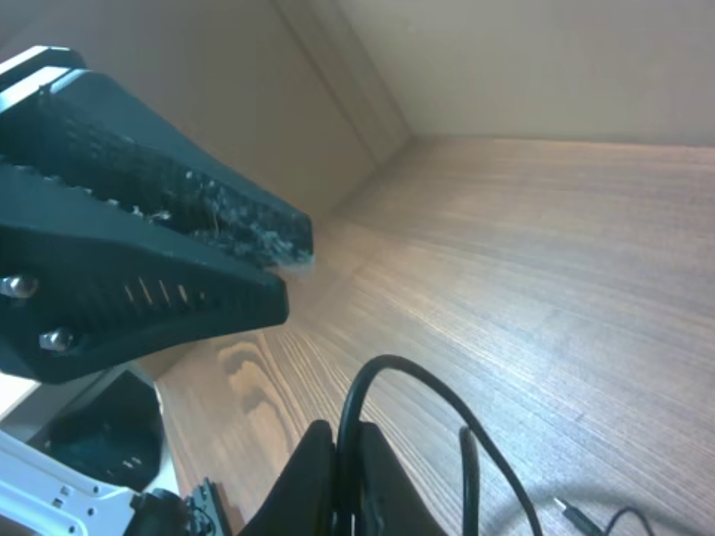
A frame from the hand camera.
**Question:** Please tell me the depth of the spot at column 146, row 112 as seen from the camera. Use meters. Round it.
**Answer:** Approximately 0.13 m

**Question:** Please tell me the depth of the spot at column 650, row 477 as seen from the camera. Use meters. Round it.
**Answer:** Approximately 0.38 m

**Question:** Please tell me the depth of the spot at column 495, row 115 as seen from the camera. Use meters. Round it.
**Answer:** Approximately 0.86 m

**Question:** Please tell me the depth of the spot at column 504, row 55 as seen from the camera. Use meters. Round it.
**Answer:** Approximately 0.74 m

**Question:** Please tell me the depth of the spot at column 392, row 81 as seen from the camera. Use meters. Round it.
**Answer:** Approximately 1.03 m

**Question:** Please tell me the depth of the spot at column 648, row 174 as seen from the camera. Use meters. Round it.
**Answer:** Approximately 0.61 m

